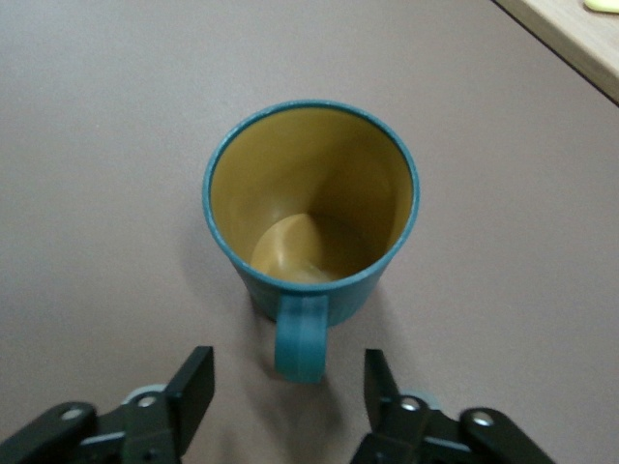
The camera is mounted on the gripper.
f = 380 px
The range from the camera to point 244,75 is 0.29 m.
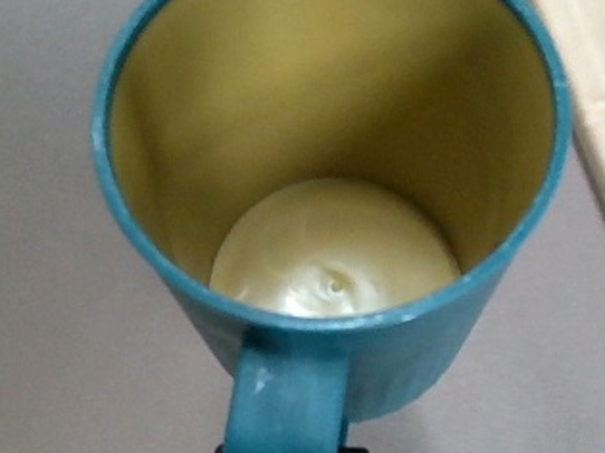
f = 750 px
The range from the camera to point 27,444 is 0.33 m.
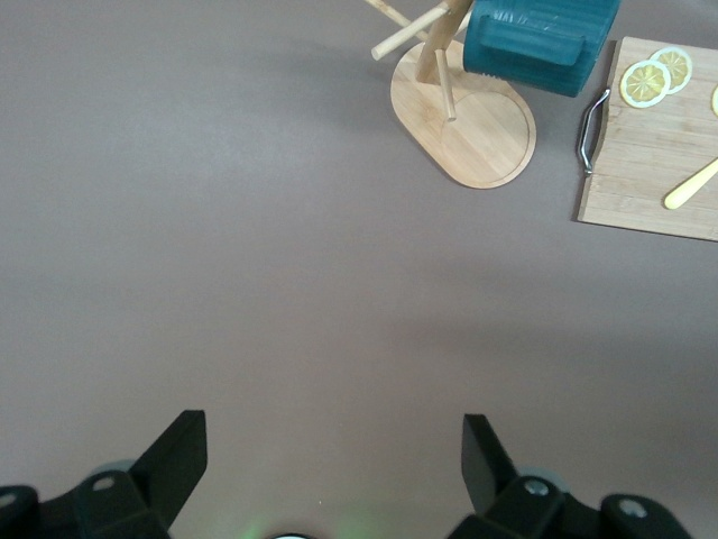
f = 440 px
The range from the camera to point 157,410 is 0.66 m.
